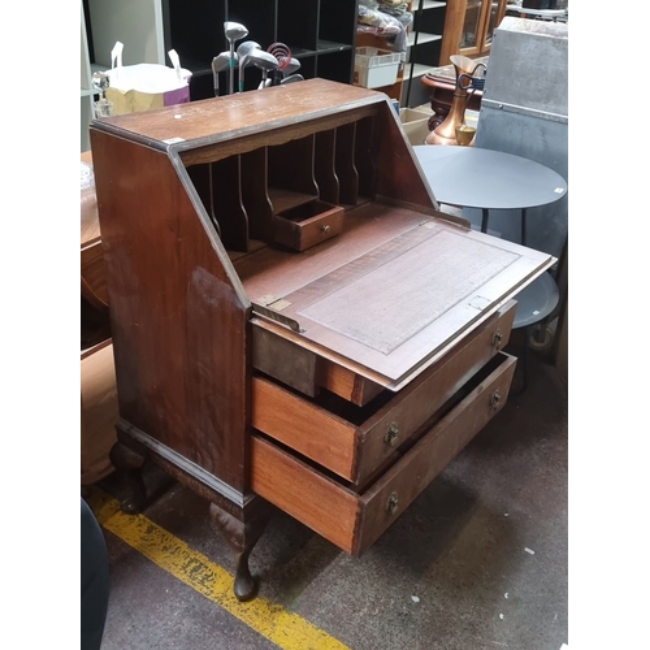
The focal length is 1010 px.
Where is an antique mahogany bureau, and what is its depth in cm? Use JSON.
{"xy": [294, 310], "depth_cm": 235.4}
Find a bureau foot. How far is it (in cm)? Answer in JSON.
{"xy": [242, 542], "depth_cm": 262.8}
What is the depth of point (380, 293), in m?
2.436
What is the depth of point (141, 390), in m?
2.680
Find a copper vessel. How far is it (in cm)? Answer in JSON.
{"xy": [456, 103], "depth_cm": 415.8}
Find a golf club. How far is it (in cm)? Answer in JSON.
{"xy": [232, 38], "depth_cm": 298.0}
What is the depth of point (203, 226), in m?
2.286
